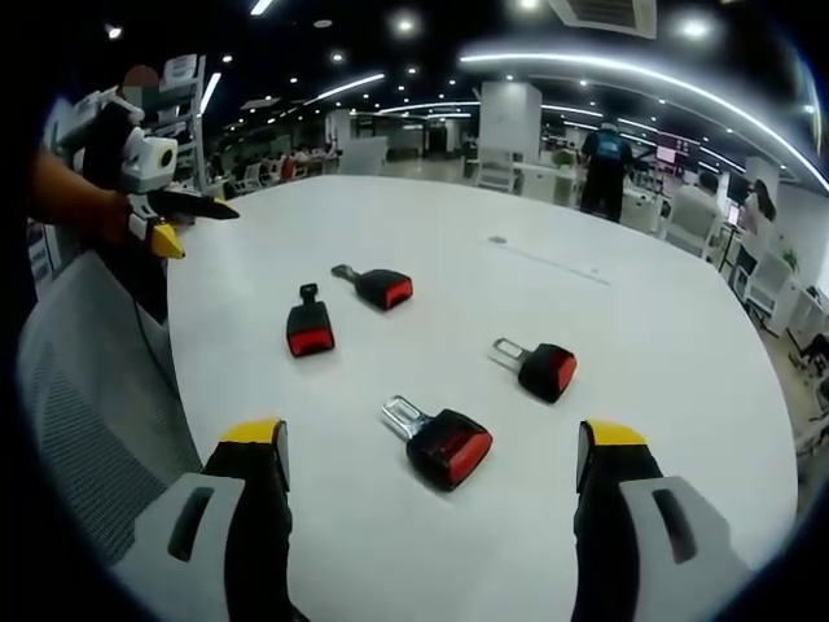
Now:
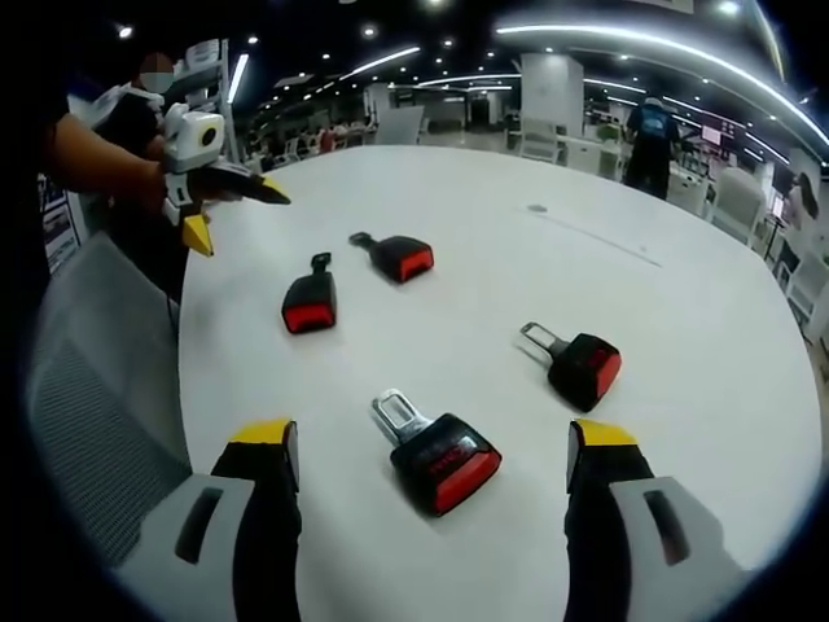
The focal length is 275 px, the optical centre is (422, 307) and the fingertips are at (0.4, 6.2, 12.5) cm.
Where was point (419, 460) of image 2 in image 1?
[430, 446]
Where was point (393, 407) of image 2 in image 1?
[398, 409]
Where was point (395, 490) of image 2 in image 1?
[410, 474]
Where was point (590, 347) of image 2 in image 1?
[550, 354]
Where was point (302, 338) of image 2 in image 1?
[305, 360]
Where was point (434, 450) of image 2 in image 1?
[441, 437]
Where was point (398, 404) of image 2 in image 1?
[402, 407]
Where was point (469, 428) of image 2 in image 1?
[466, 418]
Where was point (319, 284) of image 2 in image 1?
[315, 312]
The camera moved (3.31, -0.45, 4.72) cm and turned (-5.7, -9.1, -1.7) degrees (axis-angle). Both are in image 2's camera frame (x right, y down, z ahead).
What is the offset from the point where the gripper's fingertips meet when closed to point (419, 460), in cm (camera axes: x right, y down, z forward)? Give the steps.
Match in image 1: (430, 446)
Lens distortion: noticeable, but triangulation still works here
Corrected for the turn = (430, 446) rotated by (5.7, 9.1, 1.7) degrees = (469, 416)
Parallax in x = 469 - 419 = 50 px
Pixels from centre = 469 - 422 = 47 px
Depth = (focal length · move right - pixels from centre · move ahead) / parallax = (275 · 3.31 - 47 · 4.72) / 50 = (910.25 - 221.84) / 50 = 688.41 / 50 = 13.8 cm
Right of the camera ≈ -0.2 cm
Down from the camera ≈ 8.7 cm
Offset = (right, down, depth) - fingertips = (-0.2, 8.7, 13.8) - (0.4, 6.2, 12.5) = (-0.6, 2.5, 1.3) cm
Between the fingers? no
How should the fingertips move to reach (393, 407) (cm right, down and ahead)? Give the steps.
Match in image 1: (398, 409)
Lens distortion: small
Corrected for the turn = (398, 409) rotated by (5.7, 9.1, 1.7) degrees = (439, 379)
Parallax in x = 439 - 393 = 46 px
Pixels from centre = 439 - 422 = 17 px
Depth = (focal length · move right - pixels from centre · move ahead) / parallax = (275 · 3.31 - 17 · 4.72) / 46 = (910.25 - 80.24) / 46 = 830.01 / 46 = 18.0 cm
Right of the camera ≈ -2.0 cm
Down from the camera ≈ 6.9 cm
Offset = (right, down, depth) - fingertips = (-2.0, 6.9, 18.0) - (0.4, 6.2, 12.5) = (-2.4, 0.7, 5.5) cm
Between the fingers? no
